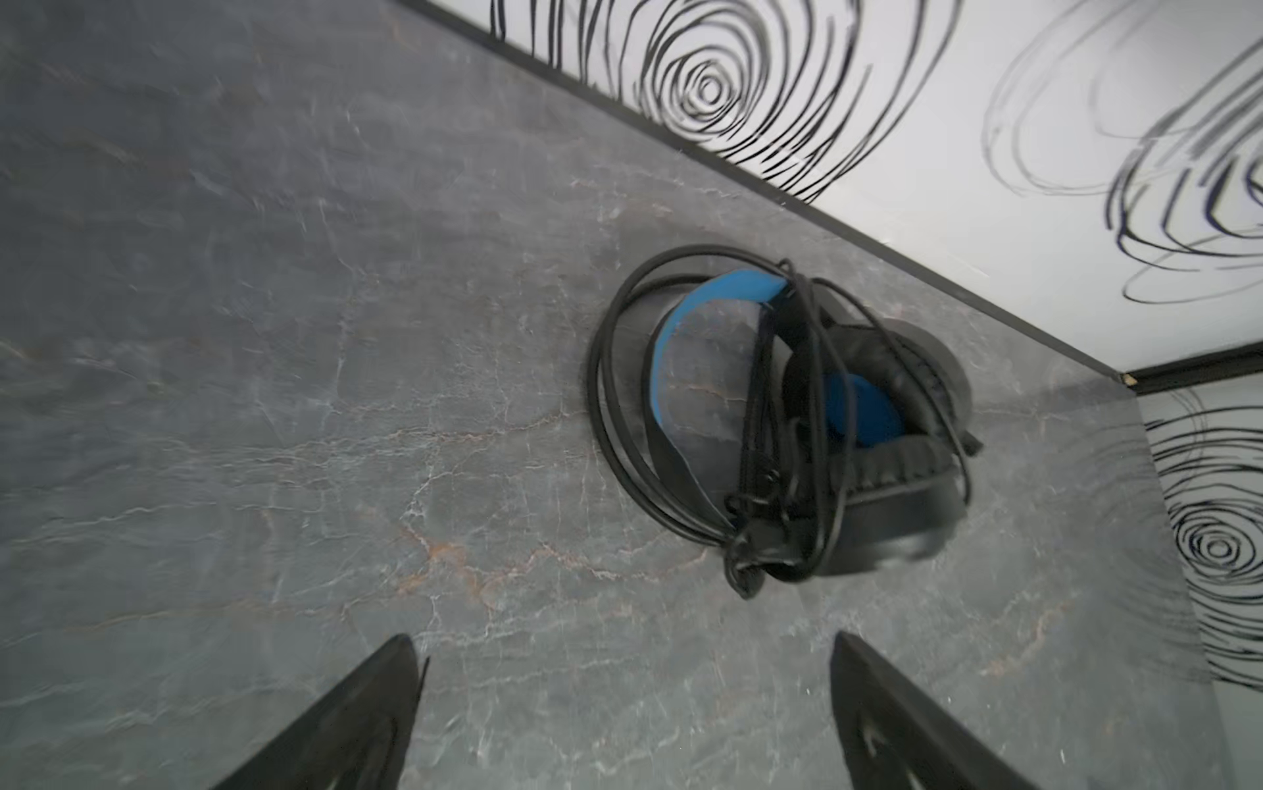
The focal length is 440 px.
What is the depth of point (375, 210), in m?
0.230
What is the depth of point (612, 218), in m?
0.294
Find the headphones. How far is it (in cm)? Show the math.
Position in the image: (848, 498)
Opposite edges: (593, 339), (954, 527)
Span in the image = sqrt((954 - 593)**2 + (527 - 339)**2) = 407 px
Real span ~ 20.5 cm
Distance = focal length * real span / span in the image = 440 * 20.5 / 407 = 22.2 cm
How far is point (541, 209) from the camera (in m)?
0.273
